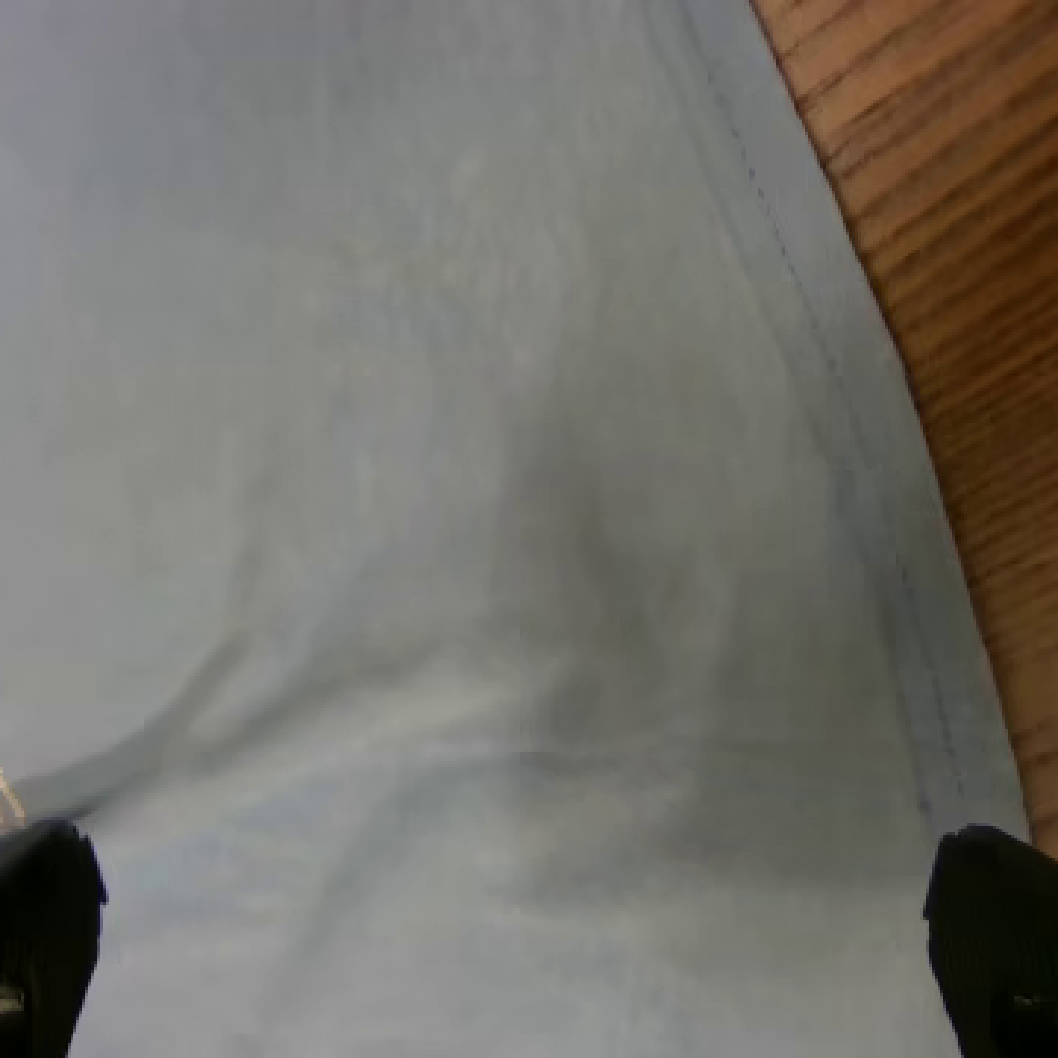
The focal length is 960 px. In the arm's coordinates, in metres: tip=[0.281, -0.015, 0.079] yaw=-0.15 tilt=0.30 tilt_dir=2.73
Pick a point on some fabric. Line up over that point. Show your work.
Fabric: at (257, 474)
Going straight down, the gripper lands at: (656, 555)
Error right in the picture: about -0.083 m
Error up in the picture: about 0.008 m
Picture right, in the arm's axes = (cos(yaw), sin(yaw)) = (cos(-0.15), sin(-0.15)) = (0.989, -0.149)
Picture up, in the arm's axes = (-sin(yaw), cos(yaw)) = (0.149, 0.989)
Move = error right * picture right + error up * picture up = -0.083 * (0.989, -0.149) + 0.008 * (0.149, 0.989) = (-0.081, 0.020) m
New position = tip + move = (0.281, -0.015) + (-0.081, 0.020) = (0.200, 0.005) m
Length of the move = sqrt((-0.081)^2 + 0.020^2) = 0.083 m
Lined up to begin with (within 0.02 m)? 0.083 >= 0.02, so no
